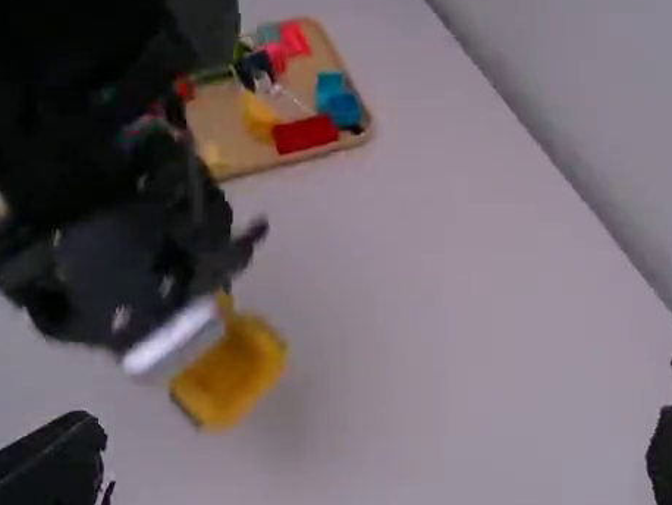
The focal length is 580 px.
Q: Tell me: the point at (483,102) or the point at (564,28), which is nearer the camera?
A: the point at (564,28)
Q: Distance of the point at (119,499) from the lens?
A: approx. 40.7 cm
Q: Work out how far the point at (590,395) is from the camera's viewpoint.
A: approx. 41.6 cm
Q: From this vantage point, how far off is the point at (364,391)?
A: approx. 43.7 cm
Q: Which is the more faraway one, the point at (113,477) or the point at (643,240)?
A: the point at (643,240)
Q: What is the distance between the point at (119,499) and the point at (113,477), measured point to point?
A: approx. 1.7 cm
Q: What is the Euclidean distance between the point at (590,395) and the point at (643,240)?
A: approx. 16.9 cm
